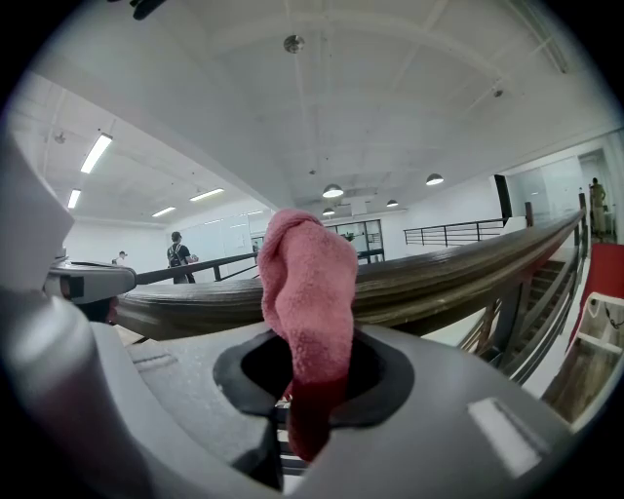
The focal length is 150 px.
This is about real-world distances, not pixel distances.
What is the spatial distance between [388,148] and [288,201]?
3.721 metres

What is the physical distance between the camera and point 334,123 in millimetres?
2688

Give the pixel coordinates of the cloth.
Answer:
(307,293)

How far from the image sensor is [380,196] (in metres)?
6.782

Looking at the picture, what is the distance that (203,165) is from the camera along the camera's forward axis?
131.5cm

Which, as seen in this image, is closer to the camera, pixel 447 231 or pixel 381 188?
pixel 447 231

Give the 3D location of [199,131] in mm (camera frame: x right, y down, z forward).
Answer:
(-1157, -1123, 1000)

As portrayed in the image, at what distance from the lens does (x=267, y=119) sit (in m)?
2.301

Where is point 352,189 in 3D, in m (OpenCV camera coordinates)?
(1.626, -2.508, 6.345)

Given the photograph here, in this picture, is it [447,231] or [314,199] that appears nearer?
[447,231]

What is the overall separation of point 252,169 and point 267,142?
1305 mm

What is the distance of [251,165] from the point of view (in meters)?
2.243

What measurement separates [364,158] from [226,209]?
4.976 m

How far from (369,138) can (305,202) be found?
4.431 meters

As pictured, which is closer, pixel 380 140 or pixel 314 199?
pixel 380 140

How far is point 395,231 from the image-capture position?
24.191 ft

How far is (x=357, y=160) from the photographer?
4.212 meters

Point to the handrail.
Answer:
(448, 272)

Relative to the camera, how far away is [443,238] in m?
4.560
